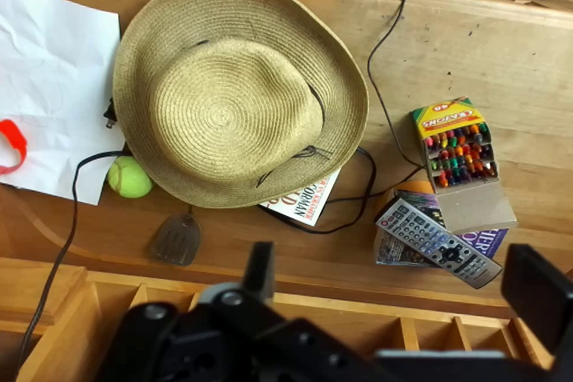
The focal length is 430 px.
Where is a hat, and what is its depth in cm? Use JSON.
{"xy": [240, 92], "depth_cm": 47.7}
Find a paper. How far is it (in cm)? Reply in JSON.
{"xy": [45, 39], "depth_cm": 53.1}
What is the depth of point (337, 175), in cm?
60.3
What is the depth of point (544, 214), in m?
0.665
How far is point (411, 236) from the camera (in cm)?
57.5
